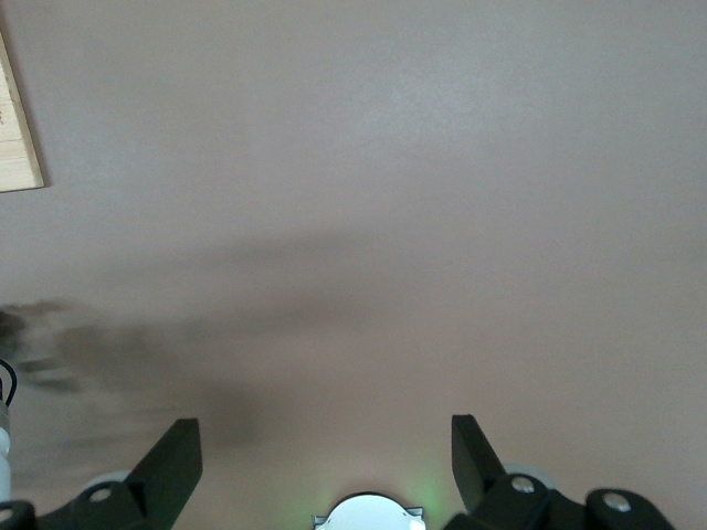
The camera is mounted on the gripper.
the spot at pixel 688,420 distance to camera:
67 cm.
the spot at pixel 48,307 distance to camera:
64 cm.
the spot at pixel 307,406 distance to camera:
67 cm.
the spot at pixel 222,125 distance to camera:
57 cm.
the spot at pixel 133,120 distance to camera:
57 cm.
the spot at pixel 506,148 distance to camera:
58 cm.
